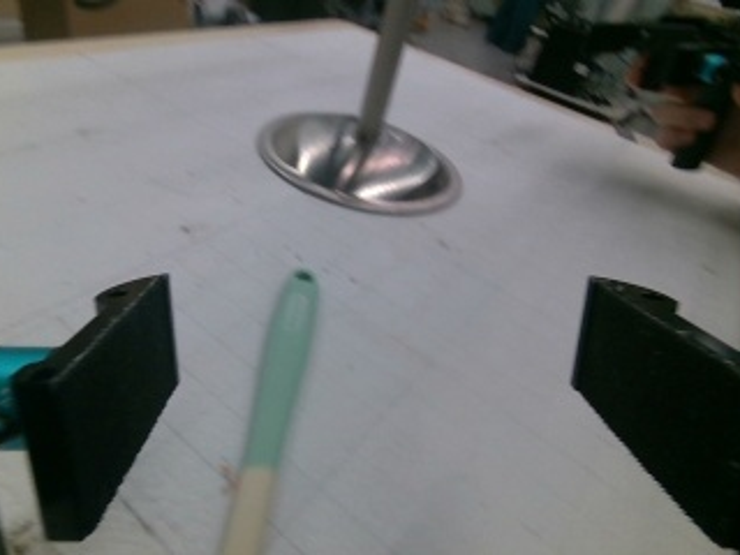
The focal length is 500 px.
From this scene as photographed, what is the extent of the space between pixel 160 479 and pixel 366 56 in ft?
1.827

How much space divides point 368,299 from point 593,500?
12.2 centimetres

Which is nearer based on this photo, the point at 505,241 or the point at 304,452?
the point at 304,452

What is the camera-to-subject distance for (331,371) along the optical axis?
204 mm

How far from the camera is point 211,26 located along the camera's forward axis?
91.54 inches

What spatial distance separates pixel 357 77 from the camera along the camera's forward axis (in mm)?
525

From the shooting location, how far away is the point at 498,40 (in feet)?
13.284

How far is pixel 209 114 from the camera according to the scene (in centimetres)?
36.4

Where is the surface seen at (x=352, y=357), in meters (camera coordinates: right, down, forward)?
(-0.008, 0.034, 0.213)

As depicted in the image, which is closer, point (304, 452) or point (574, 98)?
point (304, 452)

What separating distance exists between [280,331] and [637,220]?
316 millimetres

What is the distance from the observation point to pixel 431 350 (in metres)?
0.230

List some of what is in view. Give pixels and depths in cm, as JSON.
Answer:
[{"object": "mint-handled spoon", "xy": [280, 382], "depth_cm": 19.2}]

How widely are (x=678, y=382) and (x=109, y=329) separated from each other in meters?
0.082

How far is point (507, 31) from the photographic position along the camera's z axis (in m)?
3.968

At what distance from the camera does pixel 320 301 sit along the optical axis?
0.236 m

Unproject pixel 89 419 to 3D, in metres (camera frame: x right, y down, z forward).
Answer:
(-0.039, 0.020, 0.066)

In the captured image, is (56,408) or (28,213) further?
(28,213)
